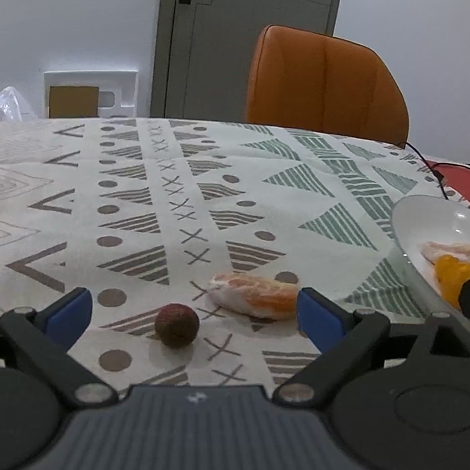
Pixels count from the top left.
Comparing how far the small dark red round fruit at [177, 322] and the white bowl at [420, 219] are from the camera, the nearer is the small dark red round fruit.
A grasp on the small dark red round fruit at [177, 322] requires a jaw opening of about 2.5 centimetres.
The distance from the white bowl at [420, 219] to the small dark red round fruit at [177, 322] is 26.9 centimetres.
